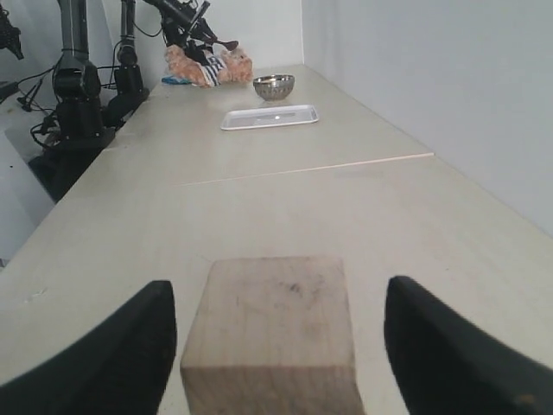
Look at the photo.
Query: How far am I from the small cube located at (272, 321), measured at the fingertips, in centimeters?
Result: Approximately 0.5 cm.
